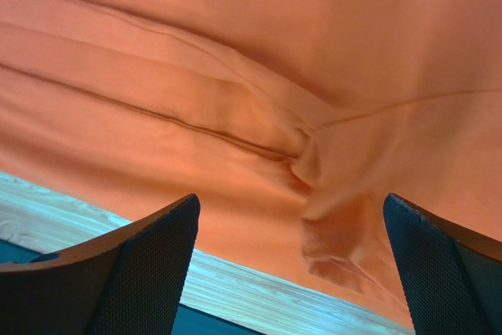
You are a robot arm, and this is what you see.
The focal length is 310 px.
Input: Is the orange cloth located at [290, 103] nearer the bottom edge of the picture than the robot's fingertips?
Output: no
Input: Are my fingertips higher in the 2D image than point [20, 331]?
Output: yes
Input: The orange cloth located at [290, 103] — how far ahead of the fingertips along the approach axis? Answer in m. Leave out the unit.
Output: 0.058
